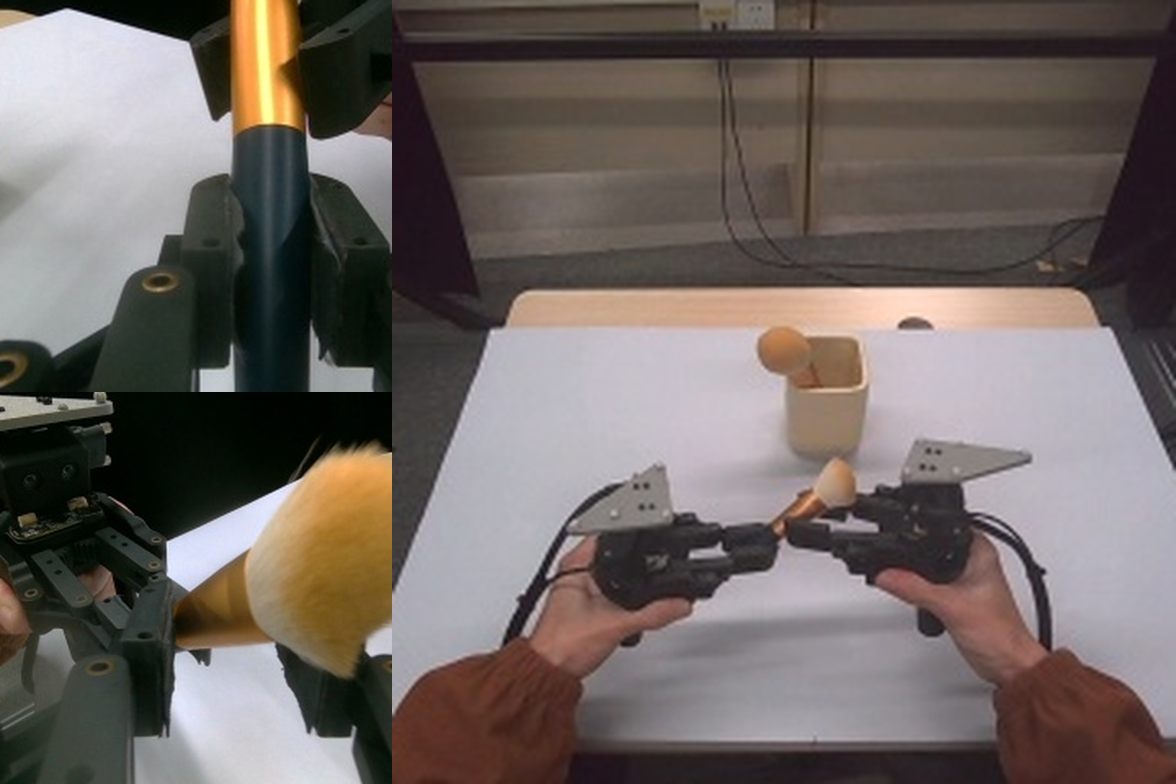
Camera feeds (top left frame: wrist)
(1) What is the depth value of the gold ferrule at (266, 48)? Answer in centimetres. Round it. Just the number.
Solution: 10
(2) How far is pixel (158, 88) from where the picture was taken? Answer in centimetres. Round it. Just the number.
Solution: 42
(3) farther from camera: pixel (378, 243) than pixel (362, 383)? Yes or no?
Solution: no
